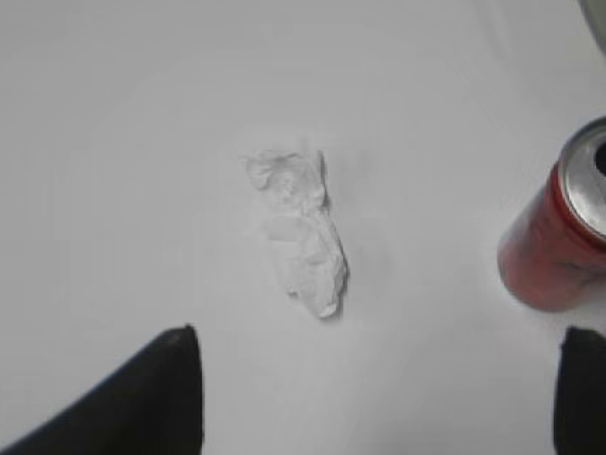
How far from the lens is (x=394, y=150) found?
1.335 feet

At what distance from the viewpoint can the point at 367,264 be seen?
0.389 m

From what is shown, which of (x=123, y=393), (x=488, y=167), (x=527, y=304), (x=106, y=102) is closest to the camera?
(x=123, y=393)

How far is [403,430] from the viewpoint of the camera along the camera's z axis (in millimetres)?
362

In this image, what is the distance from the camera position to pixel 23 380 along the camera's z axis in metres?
0.394

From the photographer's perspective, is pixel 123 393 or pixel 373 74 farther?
pixel 373 74

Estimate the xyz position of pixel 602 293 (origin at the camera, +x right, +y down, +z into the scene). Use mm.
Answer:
(162, 36, 368)

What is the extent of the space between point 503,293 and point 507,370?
0.135 ft

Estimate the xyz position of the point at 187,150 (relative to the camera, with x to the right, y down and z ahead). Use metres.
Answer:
(-0.069, -0.046, 0.423)

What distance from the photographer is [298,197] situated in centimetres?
38.6

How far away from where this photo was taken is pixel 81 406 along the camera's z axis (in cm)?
9.4

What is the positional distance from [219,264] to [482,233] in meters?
0.149

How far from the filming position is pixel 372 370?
372 mm

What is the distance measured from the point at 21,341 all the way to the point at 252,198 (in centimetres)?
14.6

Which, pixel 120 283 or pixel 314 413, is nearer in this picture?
pixel 314 413

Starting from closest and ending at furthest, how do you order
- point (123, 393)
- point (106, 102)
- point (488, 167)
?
point (123, 393)
point (488, 167)
point (106, 102)

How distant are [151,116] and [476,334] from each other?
232 millimetres

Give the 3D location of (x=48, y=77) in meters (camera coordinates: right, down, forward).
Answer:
(-0.158, -0.094, 0.448)

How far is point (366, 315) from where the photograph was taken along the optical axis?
1.248 ft

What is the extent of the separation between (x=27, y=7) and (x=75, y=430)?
441 mm

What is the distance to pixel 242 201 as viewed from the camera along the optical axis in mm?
409

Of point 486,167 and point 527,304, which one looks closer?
point 527,304

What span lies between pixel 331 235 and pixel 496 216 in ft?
0.314
